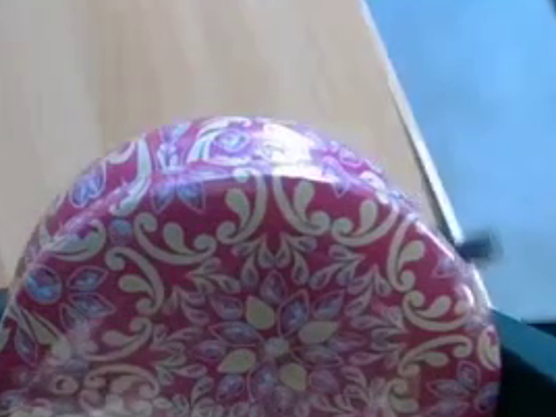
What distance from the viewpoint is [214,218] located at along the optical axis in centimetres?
6.6

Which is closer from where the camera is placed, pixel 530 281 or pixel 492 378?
pixel 492 378

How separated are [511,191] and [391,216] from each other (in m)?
1.729

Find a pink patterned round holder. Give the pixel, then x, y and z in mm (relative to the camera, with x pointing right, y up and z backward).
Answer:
[243, 330], at (-4, -13, -70)

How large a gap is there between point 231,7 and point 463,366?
255 mm

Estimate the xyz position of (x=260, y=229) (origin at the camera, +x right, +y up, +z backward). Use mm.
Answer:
(-2, -2, -67)

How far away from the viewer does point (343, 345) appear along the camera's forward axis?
0.236 feet

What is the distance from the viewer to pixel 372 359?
73 mm

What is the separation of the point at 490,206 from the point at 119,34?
150.8 centimetres

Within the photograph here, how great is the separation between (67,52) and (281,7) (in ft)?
0.341

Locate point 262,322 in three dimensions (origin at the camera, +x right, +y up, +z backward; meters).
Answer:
(-0.002, -0.012, -0.070)

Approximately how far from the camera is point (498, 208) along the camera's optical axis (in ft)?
5.535

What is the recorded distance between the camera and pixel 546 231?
1.723 meters

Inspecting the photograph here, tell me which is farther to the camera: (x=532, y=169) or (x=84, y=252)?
(x=532, y=169)

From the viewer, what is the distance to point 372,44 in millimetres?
330

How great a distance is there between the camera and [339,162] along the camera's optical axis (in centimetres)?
7.3

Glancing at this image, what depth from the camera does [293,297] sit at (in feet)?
0.227

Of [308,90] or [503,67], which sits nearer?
[308,90]
